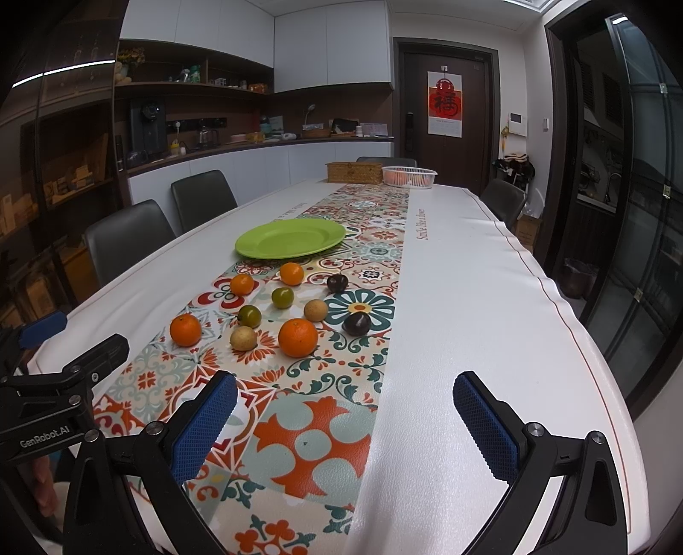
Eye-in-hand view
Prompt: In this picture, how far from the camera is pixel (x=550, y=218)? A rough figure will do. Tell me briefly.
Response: Depth: 1.5 meters.

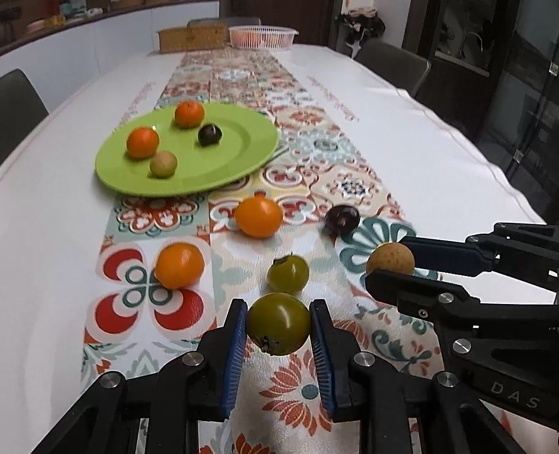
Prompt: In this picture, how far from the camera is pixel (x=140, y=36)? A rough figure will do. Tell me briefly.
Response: Depth: 1.4 meters.

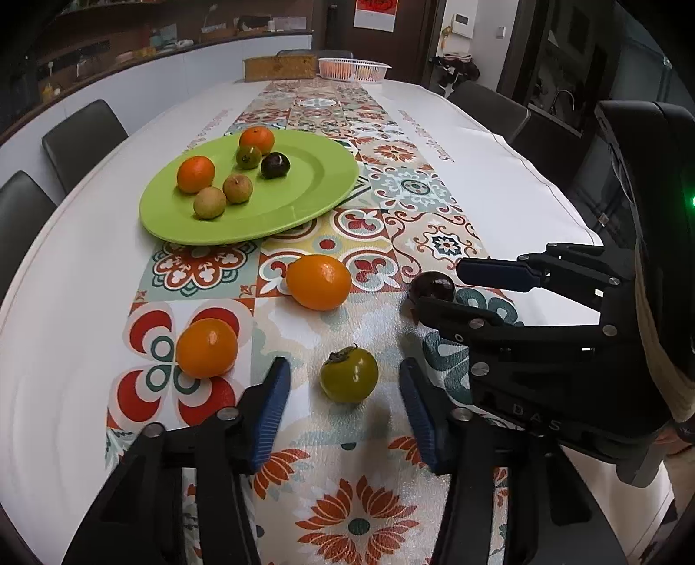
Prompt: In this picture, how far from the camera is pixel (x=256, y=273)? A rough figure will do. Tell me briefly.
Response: Depth: 0.2 meters.

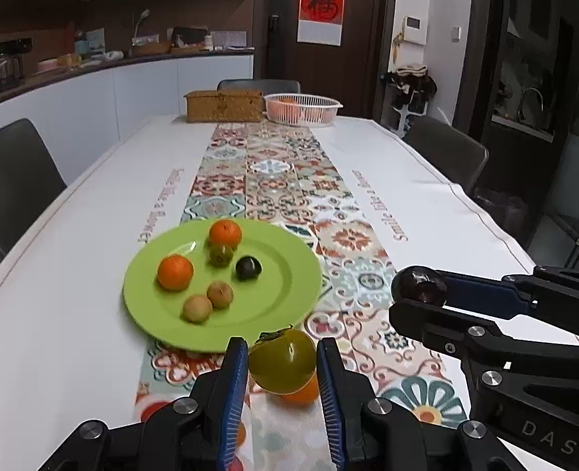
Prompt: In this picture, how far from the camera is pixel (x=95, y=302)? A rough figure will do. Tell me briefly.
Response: Depth: 0.3 meters.

